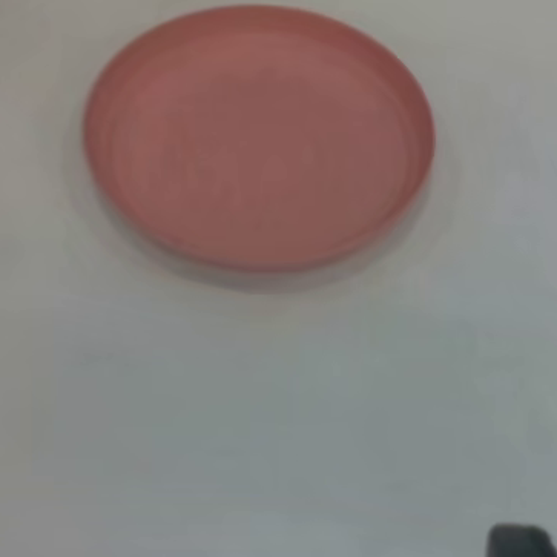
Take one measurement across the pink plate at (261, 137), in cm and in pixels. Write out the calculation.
Physical size ≈ 20.5 cm
Edges: (85, 138), (433, 138)
Size in pixels = 433 − 85 = 348 px
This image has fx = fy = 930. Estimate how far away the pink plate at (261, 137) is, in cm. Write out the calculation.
Depth = focal length × physical size / size in pixels = 930 × 20.5 / 348 = 54.8 cm
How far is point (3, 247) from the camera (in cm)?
51.5
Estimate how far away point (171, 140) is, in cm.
55.9
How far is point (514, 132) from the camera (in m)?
0.589
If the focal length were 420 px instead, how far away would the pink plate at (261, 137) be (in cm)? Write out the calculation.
Depth = focal length × physical size / size in pixels = 420 × 20.5 / 348 = 24.7 cm
